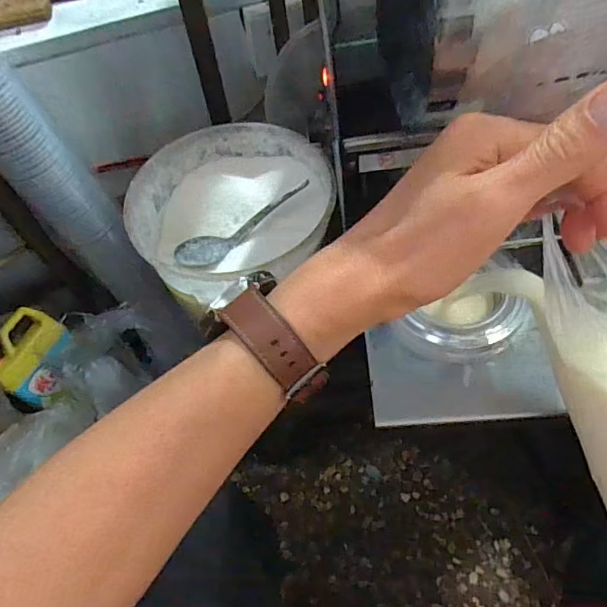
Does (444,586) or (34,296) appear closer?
(444,586)

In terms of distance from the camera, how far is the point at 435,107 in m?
0.250

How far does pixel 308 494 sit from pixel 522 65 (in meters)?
0.807

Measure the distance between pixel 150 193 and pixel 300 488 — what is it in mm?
594

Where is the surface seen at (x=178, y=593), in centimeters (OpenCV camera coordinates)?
(-18.7, 43.4, 74.9)

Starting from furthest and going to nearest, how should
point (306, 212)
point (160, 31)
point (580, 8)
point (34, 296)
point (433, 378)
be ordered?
point (34, 296)
point (160, 31)
point (306, 212)
point (433, 378)
point (580, 8)

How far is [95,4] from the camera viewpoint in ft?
2.286

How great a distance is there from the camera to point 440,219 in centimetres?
20.3

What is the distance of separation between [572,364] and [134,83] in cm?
72.3

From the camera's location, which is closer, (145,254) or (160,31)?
(145,254)

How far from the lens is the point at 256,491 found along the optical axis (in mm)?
882

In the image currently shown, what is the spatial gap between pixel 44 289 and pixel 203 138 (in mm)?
630

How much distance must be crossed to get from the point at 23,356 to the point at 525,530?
0.923 m

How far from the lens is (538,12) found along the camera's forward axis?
0.206 meters

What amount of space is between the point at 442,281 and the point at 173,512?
153 mm

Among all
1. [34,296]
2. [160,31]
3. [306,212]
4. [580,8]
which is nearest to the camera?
[580,8]

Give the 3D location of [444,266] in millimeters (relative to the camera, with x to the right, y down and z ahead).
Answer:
(60, -16, 211)

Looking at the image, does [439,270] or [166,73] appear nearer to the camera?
[439,270]

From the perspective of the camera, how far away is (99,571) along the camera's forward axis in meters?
0.202

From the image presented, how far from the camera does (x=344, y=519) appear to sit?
0.871m

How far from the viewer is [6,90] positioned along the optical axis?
2.091 ft

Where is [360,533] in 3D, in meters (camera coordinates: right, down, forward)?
(0.098, 0.394, 0.857)

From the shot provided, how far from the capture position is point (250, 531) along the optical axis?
842 millimetres
